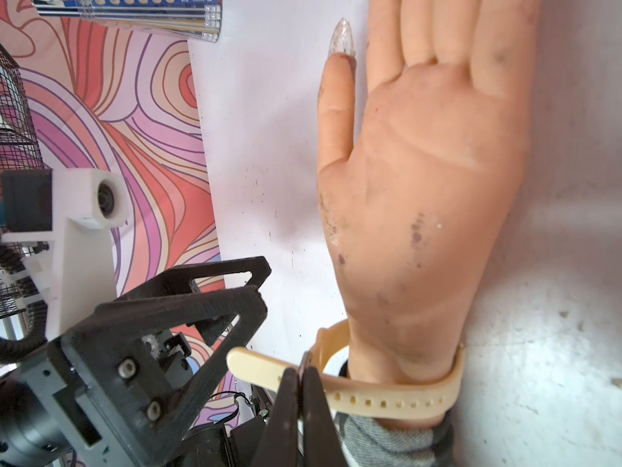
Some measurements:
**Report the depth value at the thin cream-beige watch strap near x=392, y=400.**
4.0 inches

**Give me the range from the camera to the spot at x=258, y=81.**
10.4 inches

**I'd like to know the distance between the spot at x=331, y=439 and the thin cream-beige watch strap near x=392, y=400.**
1.9 inches

